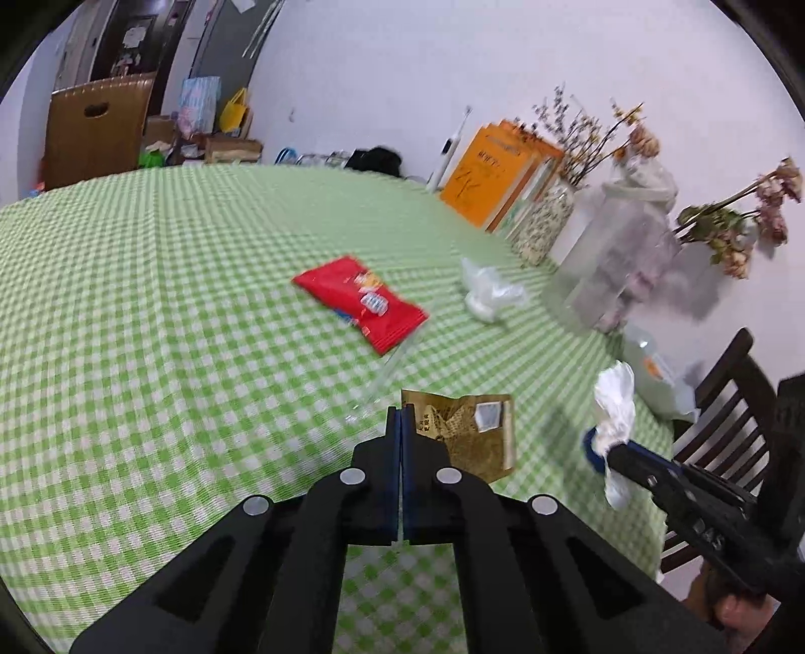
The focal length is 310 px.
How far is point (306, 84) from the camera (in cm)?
112.9
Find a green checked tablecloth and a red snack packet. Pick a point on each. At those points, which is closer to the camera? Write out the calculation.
Green checked tablecloth: pixel (150, 301), depth ≈ 19.8 cm
Red snack packet: pixel (360, 301), depth ≈ 25.2 cm
Compare the depths: 19.8 < 25.2
Closer to the camera: green checked tablecloth
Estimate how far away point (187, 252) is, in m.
0.255
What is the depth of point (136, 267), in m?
0.214
